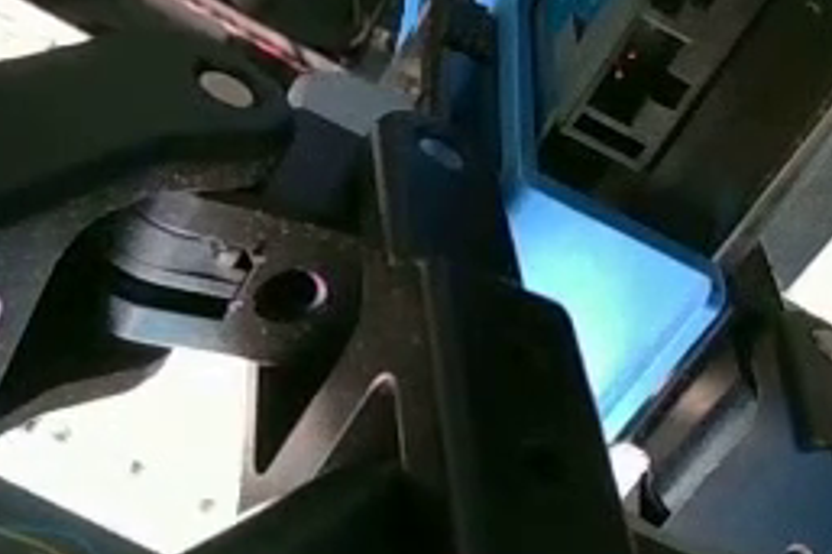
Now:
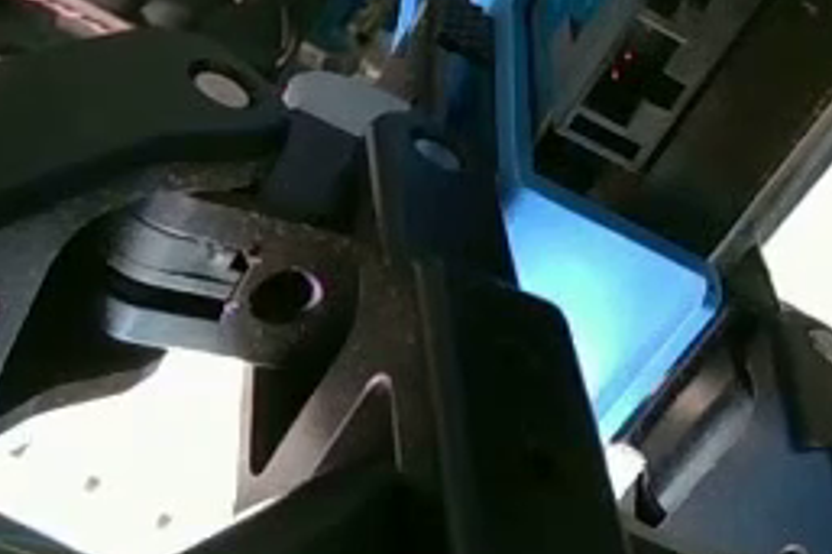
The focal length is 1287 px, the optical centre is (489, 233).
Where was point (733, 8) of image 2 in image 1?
moved
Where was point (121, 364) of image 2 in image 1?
on the gripper
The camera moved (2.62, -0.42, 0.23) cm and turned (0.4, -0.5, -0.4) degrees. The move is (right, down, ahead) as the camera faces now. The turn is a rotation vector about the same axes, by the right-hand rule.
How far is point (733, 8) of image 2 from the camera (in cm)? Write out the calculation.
In image 1: it moved, so can't triangulate
Depth: about 13.2 cm
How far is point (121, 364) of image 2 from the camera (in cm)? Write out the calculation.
In image 1: it moves with the camera, so can't triangulate
Depth: about 11.8 cm
